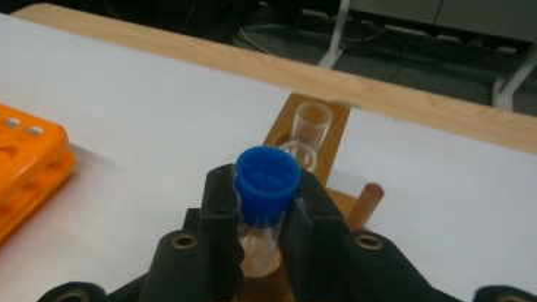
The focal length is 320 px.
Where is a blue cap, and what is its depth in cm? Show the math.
Pixel: (268, 172)
Edges: (268, 147), (268, 225)
Size in the image = 225 − 147 = 78 px
Actual size ≈ 2.2 cm
Depth = focal length × actual size / size in the image = 320 × 2.2 / 78 = 9.0 cm
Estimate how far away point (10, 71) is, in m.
0.363
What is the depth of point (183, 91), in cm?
33.5
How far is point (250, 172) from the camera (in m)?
0.091
